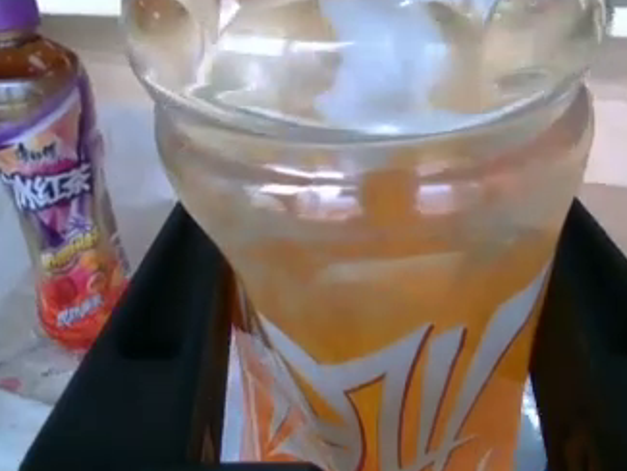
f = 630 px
How far into the scene is the surface at 188,381, counting from the camera? 82 mm
How far into the scene is the surface at 153,385, counting from the camera? 81 mm
How far into the scene is the surface at 91,157, counting from the camera? 361 mm
How far into the scene is the surface at 126,217, counting from the camera? 473 mm
